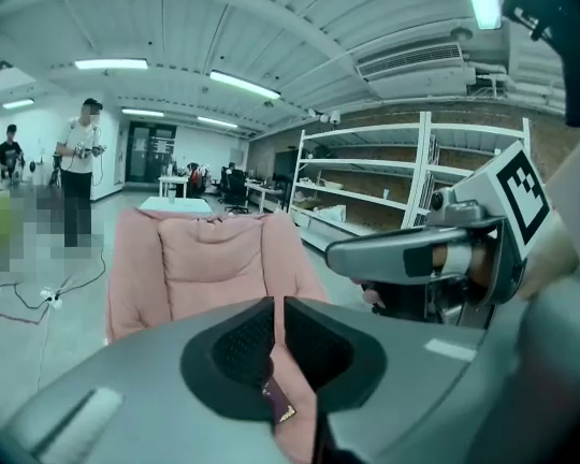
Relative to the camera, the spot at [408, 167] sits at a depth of 4.3 feet.
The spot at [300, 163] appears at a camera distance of 9.0 feet.
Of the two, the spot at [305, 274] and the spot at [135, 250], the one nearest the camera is the spot at [135, 250].
